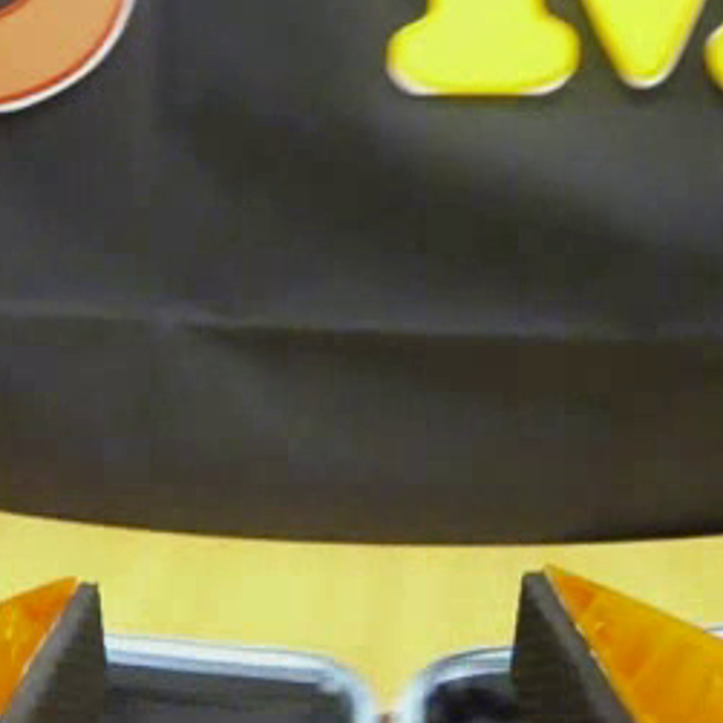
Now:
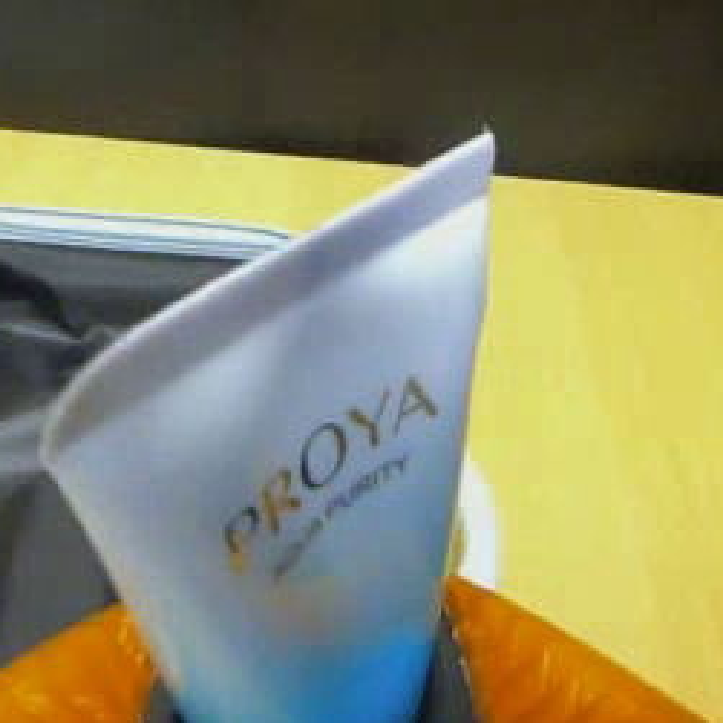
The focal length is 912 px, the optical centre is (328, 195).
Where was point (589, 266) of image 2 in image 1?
out of view
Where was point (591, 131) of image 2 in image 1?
out of view
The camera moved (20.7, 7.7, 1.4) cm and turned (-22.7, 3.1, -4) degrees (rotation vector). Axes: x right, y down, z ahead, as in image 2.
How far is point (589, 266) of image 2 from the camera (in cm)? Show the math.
Same point in image 1: out of view, so can't triangulate
Depth ~ 52.6 cm
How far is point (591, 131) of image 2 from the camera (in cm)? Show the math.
Same point in image 1: out of view, so can't triangulate
Depth ~ 59.3 cm
